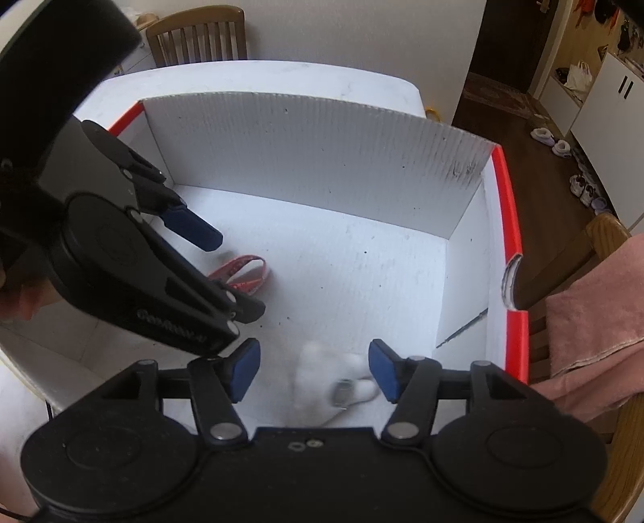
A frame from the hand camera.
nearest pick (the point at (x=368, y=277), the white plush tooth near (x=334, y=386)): the white plush tooth near (x=334, y=386)
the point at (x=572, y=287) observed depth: 0.312 m
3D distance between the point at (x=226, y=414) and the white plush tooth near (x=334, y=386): 0.122 m
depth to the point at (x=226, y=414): 0.062 m
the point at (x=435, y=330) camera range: 0.206 m
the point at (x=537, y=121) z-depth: 1.613 m
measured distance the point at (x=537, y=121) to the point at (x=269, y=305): 2.542 m
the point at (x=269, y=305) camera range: 0.216 m
